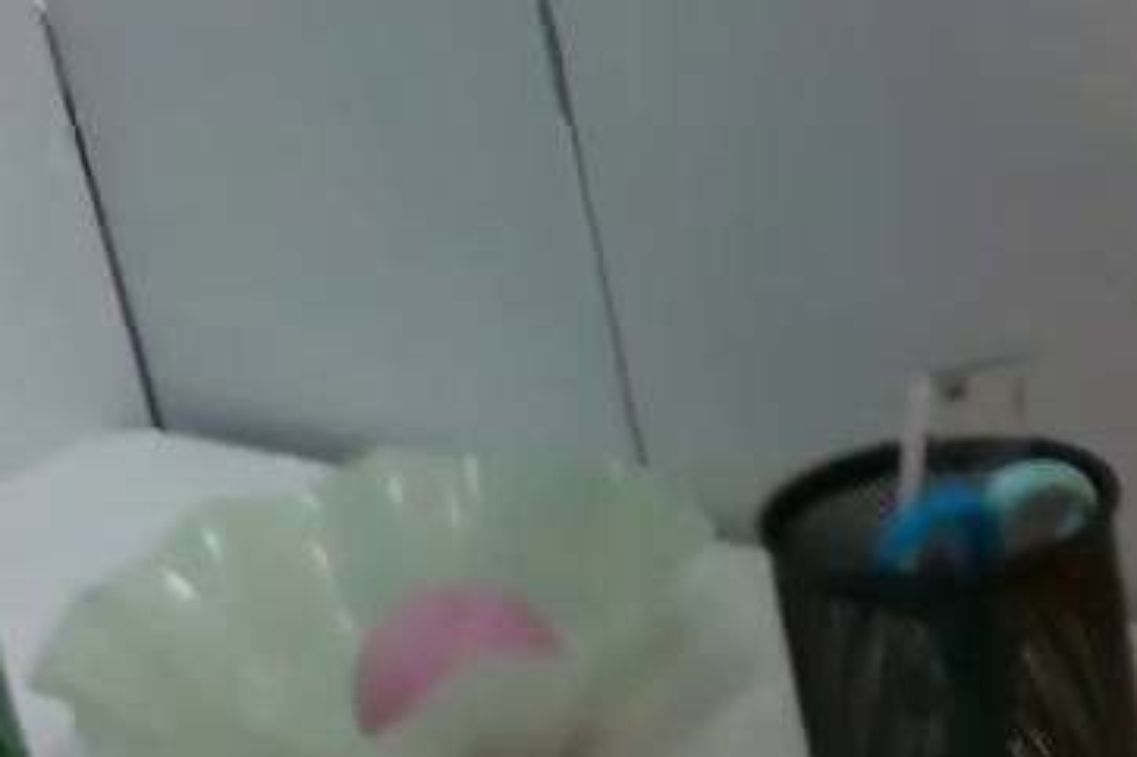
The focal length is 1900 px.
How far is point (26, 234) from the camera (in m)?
1.01
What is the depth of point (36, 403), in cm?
102.1
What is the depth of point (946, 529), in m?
0.41
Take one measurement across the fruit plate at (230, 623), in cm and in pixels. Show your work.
Actual size ≈ 19.6 cm
Edge pixels: (82, 739), (712, 543)
Apparent size = √((712 − 82)² + (739 − 543)²) = 660 px
